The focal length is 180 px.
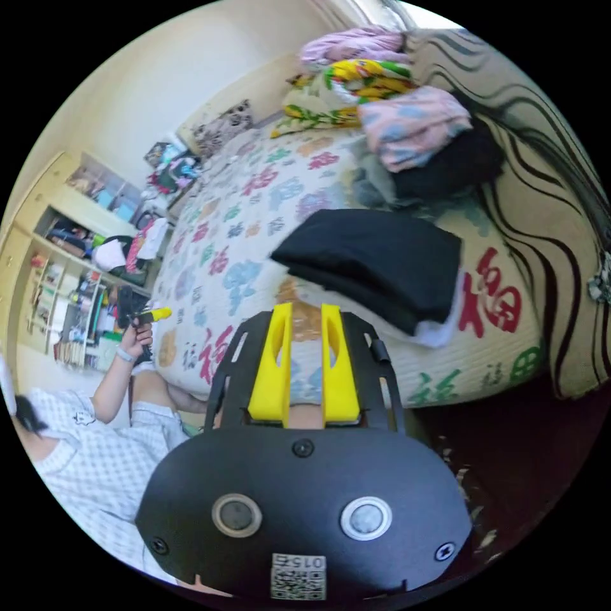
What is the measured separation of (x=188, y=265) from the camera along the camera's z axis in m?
0.617

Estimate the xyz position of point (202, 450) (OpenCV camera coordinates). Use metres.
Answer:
(-0.033, 0.044, 0.040)

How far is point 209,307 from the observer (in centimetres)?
46.7

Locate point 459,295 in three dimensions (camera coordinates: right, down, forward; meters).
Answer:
(0.235, -0.023, 0.214)

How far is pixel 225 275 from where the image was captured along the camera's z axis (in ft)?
1.551

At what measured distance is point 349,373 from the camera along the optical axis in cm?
7.3

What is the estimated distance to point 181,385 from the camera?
1.554 feet

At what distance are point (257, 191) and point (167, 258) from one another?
2.250ft

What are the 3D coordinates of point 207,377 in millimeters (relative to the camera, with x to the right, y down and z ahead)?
(-255, 172, 402)

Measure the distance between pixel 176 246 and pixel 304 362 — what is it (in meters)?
0.954

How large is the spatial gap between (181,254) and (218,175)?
2.158 feet

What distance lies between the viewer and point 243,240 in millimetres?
481

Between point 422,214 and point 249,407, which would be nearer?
point 249,407

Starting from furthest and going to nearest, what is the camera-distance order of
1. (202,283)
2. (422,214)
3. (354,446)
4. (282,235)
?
(202,283)
(282,235)
(422,214)
(354,446)

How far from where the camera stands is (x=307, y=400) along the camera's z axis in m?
0.290

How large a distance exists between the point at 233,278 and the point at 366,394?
46.0 cm

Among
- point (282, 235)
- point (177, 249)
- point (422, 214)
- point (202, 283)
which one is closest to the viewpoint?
point (422, 214)

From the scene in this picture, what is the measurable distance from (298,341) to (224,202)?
0.706 m

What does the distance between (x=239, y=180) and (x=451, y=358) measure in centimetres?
97.6

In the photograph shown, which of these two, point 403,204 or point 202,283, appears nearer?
point 403,204

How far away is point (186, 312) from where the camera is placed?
52.8 centimetres

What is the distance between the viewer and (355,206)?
35.0 cm
